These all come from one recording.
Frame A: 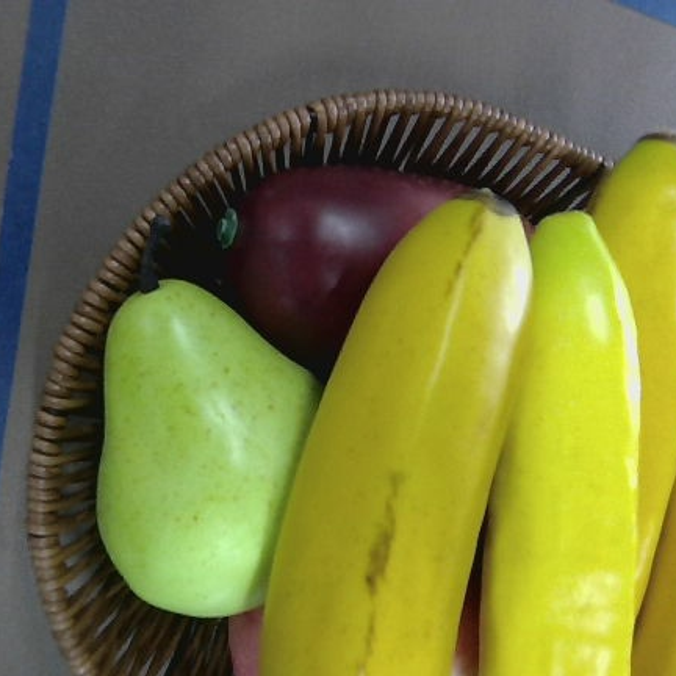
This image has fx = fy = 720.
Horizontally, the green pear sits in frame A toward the left.
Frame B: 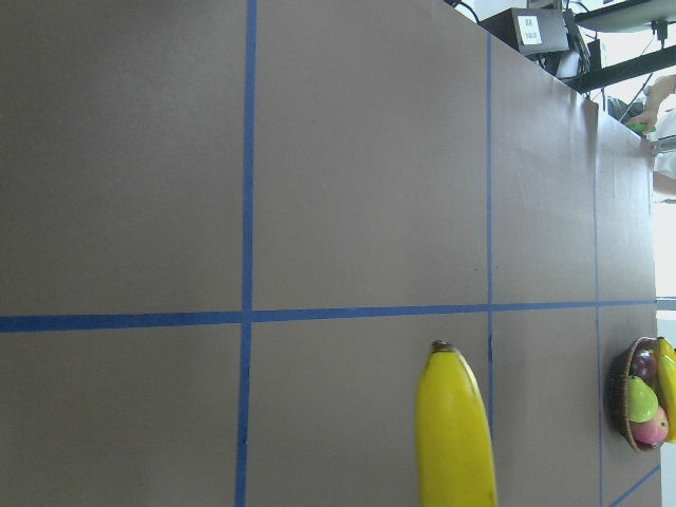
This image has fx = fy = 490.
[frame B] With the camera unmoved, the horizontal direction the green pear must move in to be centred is left.
